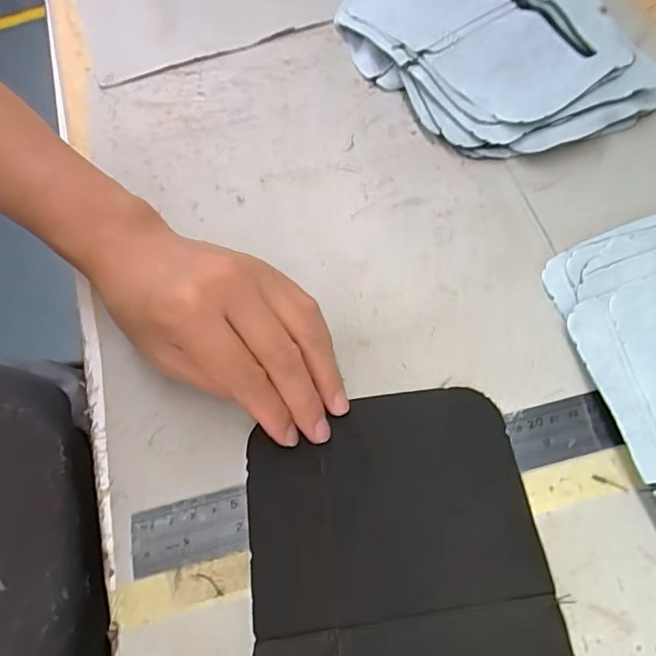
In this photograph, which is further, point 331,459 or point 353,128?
point 353,128

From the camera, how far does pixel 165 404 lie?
0.273 m

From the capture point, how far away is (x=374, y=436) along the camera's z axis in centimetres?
25.7

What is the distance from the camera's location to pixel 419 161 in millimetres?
335

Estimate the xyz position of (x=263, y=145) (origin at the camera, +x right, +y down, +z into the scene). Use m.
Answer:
(-0.045, -0.128, 0.357)

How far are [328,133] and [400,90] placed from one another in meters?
0.067

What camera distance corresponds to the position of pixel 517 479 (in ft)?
0.787

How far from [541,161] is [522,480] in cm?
20.5

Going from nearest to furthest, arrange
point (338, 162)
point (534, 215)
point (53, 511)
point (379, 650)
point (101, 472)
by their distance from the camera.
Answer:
1. point (379, 650)
2. point (53, 511)
3. point (101, 472)
4. point (534, 215)
5. point (338, 162)

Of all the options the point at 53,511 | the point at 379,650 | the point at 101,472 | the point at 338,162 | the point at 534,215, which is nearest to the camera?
the point at 379,650

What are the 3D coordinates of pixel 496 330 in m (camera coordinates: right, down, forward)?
(0.094, 0.001, 0.277)

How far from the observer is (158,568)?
238 millimetres

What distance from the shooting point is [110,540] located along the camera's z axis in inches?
9.71

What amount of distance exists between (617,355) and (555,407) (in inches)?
1.65

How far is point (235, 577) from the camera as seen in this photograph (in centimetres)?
23.3

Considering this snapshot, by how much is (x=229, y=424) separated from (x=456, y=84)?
0.887ft

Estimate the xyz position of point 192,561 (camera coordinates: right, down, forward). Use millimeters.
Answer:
(-62, 108, 238)

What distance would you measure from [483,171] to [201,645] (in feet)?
1.002

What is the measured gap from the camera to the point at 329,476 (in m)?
0.247

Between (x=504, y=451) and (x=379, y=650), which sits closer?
(x=379, y=650)

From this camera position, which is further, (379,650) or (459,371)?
(459,371)

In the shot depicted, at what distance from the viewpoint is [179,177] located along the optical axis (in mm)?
353

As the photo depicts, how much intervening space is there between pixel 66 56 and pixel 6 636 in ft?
1.380
